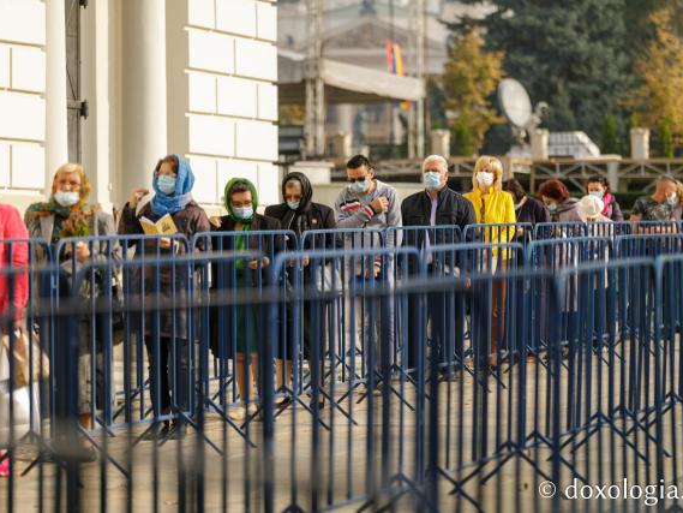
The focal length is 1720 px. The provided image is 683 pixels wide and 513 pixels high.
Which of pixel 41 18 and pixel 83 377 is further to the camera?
pixel 41 18

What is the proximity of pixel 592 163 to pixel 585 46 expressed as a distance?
25.6 metres

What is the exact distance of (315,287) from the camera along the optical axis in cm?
891

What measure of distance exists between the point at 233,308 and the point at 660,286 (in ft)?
7.18

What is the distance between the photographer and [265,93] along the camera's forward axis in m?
17.7

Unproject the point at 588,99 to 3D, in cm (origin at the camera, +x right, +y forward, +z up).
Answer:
(1081, 7508, 687)

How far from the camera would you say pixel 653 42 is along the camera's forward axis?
79.8 meters

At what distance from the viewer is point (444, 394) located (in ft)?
21.8

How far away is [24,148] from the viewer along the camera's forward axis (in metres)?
14.0

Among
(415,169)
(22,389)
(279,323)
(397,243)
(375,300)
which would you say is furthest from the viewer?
(415,169)

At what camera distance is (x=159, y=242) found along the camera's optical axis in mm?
9639

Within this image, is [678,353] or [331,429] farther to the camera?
[678,353]

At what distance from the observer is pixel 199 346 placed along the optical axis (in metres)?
5.87

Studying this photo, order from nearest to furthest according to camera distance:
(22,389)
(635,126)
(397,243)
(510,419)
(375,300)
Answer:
(375,300) → (510,419) → (22,389) → (397,243) → (635,126)

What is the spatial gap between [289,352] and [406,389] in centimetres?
239

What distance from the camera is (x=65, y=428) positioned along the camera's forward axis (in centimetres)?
437

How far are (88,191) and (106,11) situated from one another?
6138 millimetres

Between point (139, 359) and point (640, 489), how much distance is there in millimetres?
2717

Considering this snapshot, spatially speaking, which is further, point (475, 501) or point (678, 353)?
point (678, 353)

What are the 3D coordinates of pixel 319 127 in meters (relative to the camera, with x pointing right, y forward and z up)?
(-0.60, 47.34, 3.54)

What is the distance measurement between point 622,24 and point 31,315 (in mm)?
73820

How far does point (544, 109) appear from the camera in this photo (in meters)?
66.8

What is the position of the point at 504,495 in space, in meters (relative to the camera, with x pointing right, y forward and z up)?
(0.71, 7.45, -1.04)
